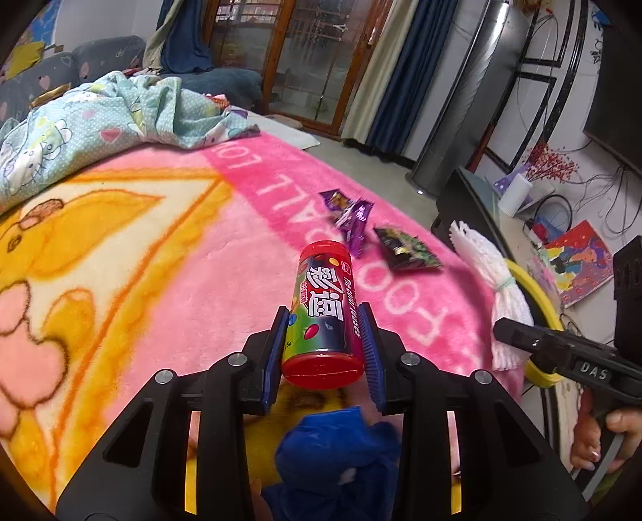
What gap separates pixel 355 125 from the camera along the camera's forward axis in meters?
1.821

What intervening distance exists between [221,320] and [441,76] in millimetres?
2200

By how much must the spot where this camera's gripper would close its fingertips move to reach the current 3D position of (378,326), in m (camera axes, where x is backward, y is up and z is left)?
(-0.041, -0.017, -0.043)

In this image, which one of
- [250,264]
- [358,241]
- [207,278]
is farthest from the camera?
[358,241]

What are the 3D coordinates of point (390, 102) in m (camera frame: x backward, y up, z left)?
(-1.577, 1.170, -0.533)

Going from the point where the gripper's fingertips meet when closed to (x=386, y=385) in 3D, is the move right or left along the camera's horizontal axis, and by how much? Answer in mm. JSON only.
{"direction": "right", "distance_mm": 21}

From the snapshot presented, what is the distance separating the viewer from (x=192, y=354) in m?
0.122

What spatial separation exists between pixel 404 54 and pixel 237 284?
1.972 meters

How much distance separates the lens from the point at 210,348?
0.128m

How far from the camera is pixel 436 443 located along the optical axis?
0.042 metres

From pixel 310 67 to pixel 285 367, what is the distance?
2.446 meters

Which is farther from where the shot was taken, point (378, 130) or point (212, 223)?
point (378, 130)

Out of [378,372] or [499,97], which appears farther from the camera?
[499,97]

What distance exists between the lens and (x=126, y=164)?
9.01 inches

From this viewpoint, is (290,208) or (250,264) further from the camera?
(290,208)

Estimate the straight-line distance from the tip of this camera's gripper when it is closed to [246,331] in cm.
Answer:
4.9

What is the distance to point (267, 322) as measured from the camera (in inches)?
5.97

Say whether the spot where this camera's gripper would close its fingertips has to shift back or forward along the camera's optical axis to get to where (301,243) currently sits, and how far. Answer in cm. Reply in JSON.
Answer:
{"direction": "forward", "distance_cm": 8.0}

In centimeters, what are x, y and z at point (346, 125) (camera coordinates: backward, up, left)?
(-182.7, 107.0, -21.6)

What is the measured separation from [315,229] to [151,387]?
0.191 meters

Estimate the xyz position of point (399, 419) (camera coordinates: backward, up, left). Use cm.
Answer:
(-12.4, -10.3, -4.9)

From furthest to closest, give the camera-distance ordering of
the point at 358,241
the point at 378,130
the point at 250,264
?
the point at 378,130, the point at 358,241, the point at 250,264

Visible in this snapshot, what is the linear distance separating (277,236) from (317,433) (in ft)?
0.514

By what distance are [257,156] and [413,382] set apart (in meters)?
0.315

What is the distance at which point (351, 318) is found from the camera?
10.5 cm

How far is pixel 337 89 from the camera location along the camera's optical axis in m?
1.879

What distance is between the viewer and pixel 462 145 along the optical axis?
1.451m
